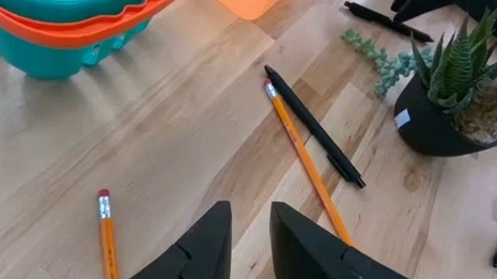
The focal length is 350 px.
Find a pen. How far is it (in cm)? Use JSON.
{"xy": [340, 160], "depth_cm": 32.1}
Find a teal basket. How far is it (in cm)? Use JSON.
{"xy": [47, 63], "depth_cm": 23.0}
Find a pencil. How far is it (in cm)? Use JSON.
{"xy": [337, 221], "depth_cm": 29.4}
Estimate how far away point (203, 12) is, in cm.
35.5
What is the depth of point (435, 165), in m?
0.378
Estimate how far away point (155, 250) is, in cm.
23.4
